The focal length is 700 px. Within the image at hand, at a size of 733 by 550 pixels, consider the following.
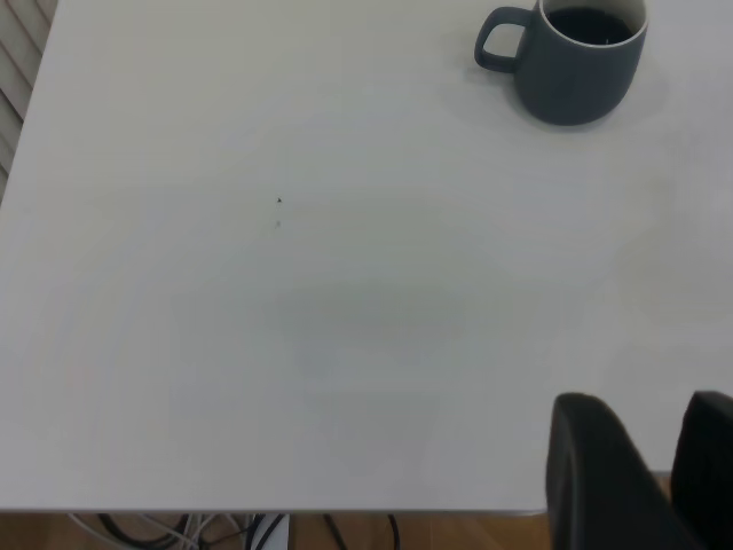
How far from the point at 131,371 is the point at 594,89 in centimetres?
40.5

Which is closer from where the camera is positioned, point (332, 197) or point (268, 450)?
point (268, 450)

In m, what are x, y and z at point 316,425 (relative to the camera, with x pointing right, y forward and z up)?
(-0.039, 0.474, -0.096)

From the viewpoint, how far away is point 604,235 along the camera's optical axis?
0.541 metres

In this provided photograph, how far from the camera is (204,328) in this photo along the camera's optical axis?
507mm

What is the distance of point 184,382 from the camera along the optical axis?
0.488 meters

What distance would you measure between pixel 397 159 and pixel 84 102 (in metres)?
0.273

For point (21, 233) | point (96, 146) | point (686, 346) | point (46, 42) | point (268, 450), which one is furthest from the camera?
point (46, 42)

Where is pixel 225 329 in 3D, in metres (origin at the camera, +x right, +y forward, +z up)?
(-0.108, 0.506, -0.033)

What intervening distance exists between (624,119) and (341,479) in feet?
1.235

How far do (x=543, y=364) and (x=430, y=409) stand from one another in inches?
3.42

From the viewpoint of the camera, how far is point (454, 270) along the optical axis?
52.7 cm

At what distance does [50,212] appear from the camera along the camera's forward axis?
1.813 feet

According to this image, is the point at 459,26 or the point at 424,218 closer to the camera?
the point at 424,218

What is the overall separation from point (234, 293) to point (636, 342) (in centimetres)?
29.2

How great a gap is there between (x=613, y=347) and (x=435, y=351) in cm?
12.5

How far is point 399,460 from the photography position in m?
0.463

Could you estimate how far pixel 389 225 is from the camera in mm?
546

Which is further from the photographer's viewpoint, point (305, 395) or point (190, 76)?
point (190, 76)

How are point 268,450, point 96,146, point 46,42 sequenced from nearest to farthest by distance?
point 268,450 → point 96,146 → point 46,42

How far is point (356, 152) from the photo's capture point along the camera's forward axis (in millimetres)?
578

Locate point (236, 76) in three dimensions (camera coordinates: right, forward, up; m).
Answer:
(-0.120, 0.616, 0.181)

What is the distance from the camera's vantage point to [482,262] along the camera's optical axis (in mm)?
530
